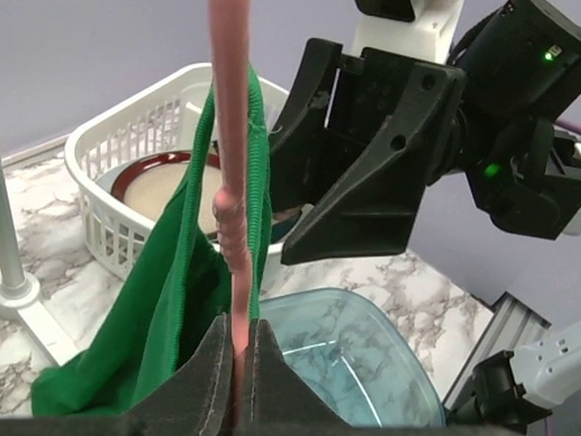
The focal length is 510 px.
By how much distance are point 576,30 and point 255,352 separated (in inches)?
12.56

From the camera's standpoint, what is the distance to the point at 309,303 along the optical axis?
0.690 m

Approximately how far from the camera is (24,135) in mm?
805

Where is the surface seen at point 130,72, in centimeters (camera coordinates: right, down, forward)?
(-28.6, -25.7, 92.2)

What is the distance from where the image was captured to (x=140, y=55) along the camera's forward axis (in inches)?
36.11

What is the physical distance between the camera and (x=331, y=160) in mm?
328

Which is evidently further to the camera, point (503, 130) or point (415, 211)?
point (503, 130)

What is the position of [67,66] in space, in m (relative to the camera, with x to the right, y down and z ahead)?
(-0.348, -0.236, 0.802)

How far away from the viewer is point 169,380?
0.299 ft

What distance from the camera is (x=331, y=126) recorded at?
325 millimetres

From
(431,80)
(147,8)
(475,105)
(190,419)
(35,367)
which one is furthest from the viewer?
(147,8)

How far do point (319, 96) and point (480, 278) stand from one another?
2.413 feet

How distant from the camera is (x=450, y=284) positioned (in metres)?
0.904

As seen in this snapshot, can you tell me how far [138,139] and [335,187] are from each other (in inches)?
22.43

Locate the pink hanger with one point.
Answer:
(232, 139)

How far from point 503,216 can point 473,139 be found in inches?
2.45

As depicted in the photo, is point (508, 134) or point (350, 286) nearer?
point (508, 134)

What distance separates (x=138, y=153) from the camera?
30.56 inches
